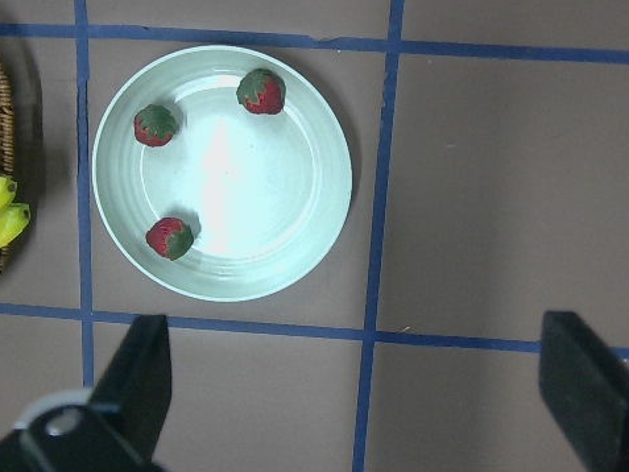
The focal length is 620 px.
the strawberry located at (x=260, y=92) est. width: 0.04 m
